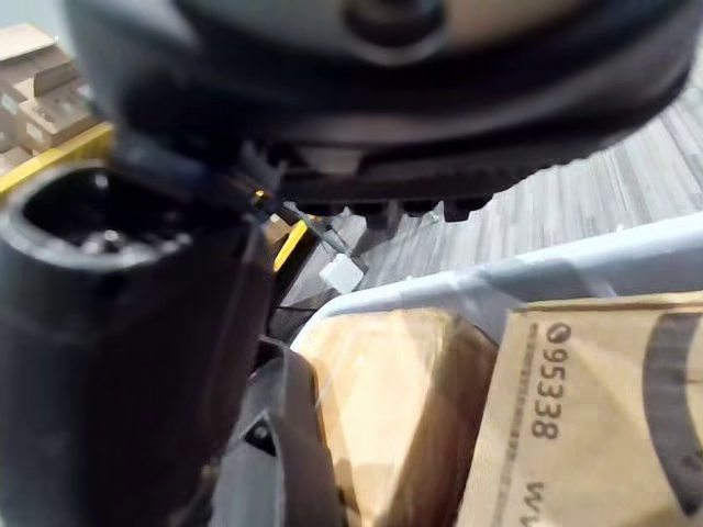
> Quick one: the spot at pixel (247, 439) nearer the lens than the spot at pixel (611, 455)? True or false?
false
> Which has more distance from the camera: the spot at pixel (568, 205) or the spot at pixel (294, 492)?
the spot at pixel (568, 205)
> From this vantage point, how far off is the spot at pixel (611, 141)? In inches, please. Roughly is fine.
2 inches
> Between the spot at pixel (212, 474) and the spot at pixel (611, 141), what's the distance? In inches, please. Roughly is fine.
4 inches
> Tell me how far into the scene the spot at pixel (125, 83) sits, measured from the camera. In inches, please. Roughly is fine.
2 inches
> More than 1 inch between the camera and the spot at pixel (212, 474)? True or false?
true
